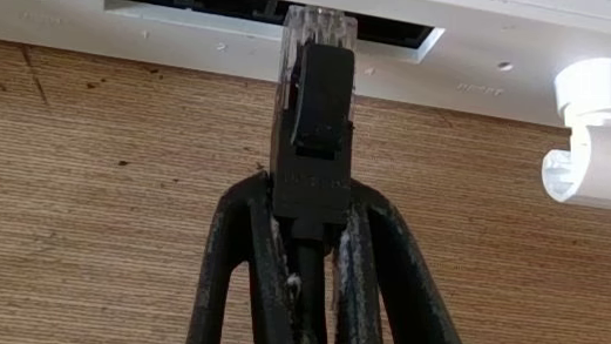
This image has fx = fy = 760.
Measured from the camera, the spot at pixel column 34, row 244 is 0.133 m away.
The direct distance between the spot at pixel column 119, row 301 and the spot at pixel column 351, row 74 works out to 0.057 m.
The distance from the camera to the spot at pixel column 476, row 60 is 0.146 m.
The spot at pixel column 351, row 74 appears at a camera distance of 0.122 m.
